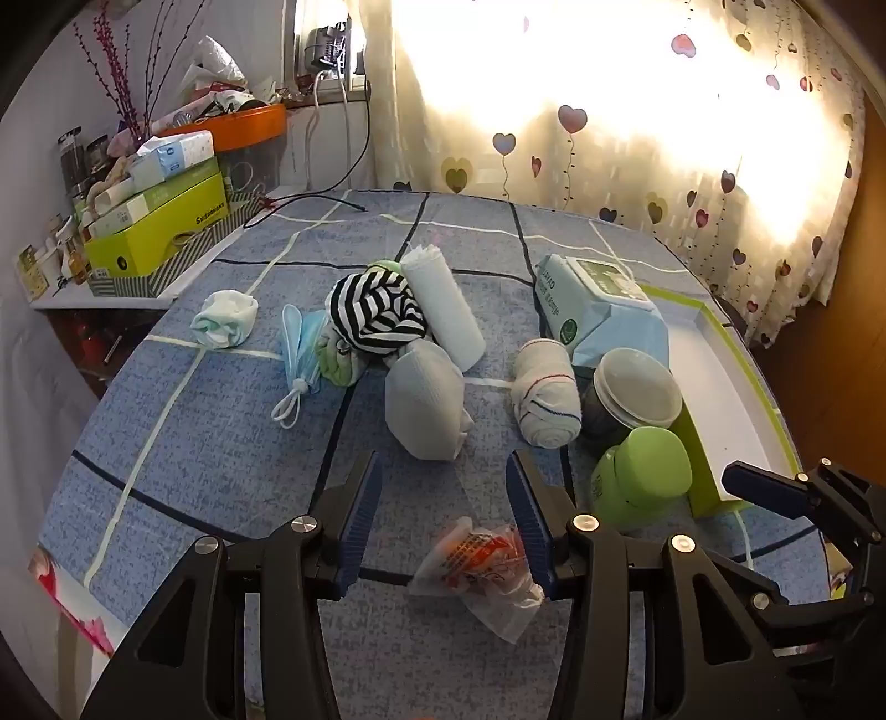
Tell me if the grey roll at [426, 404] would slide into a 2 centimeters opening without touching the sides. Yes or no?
no

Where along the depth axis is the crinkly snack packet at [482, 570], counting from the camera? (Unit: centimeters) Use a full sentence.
The distance between the lens and the crinkly snack packet at [482, 570] is 14.9 centimeters.

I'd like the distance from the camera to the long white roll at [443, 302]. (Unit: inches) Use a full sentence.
The long white roll at [443, 302] lies at roughly 9.8 inches from the camera.

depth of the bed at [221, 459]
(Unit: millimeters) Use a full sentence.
The bed at [221, 459] is at a depth of 201 millimeters.

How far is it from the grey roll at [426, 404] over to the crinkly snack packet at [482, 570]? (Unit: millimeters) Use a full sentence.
A string stretched from the grey roll at [426, 404] to the crinkly snack packet at [482, 570] would measure 102 millimeters.

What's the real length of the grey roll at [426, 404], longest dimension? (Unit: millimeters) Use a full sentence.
The longest side of the grey roll at [426, 404] is approximately 79 millimeters.

